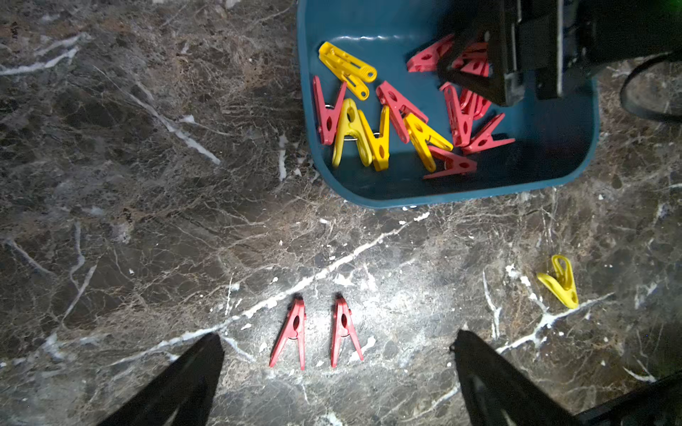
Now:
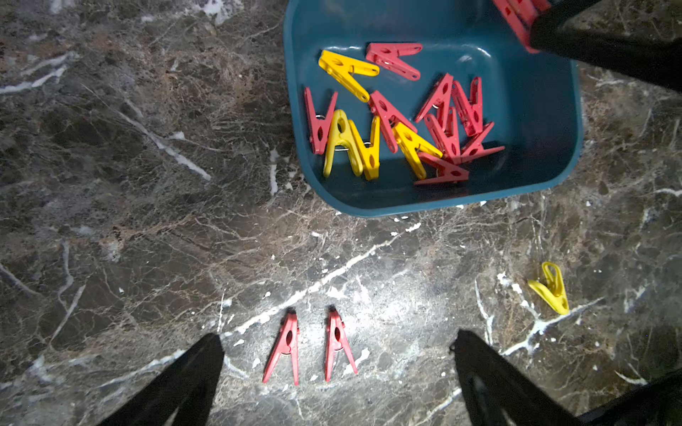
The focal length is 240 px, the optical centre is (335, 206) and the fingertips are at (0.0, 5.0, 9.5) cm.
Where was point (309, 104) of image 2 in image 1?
[319, 93]
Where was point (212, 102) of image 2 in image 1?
[222, 85]
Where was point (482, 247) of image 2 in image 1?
[491, 238]
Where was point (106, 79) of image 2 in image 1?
[117, 61]
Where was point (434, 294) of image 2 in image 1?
[442, 285]
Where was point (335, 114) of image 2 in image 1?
[344, 103]
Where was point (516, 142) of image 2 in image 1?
[528, 136]
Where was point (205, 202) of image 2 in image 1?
[214, 186]
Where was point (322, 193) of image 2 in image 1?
[331, 181]
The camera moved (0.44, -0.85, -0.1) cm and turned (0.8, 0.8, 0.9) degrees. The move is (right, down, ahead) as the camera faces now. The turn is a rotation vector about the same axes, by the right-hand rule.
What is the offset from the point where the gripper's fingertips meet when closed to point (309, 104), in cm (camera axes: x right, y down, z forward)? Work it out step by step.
Same point in image 1: (319, 93)
Lens distortion: small
With the camera's turn undone = (319, 93) rotated by (-0.8, -0.8, -0.9) degrees = (314, 97)
Parallax in y = 97 − 104 = -7 px, too small to triangulate
Depth by eye ≈ 21.0 cm
Right of the camera ≈ -2.2 cm
Down from the camera ≈ -8.4 cm
Offset = (right, down, depth) − fingertips = (-2.2, -8.4, 21.0) − (0.0, 5.0, 9.5) = (-2.2, -13.4, 11.5) cm
Between the fingers? no
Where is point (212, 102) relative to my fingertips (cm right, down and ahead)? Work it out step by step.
Same point in image 1: (222, 85)
Lens distortion: small, but non-square pixels can throw off triangulation
Depth by eye ≈ 20.8 cm
Right of the camera ≈ -10.7 cm
Down from the camera ≈ -8.5 cm
Offset = (right, down, depth) − fingertips = (-10.7, -8.5, 20.8) − (0.0, 5.0, 9.5) = (-10.7, -13.5, 11.3) cm
Between the fingers? no
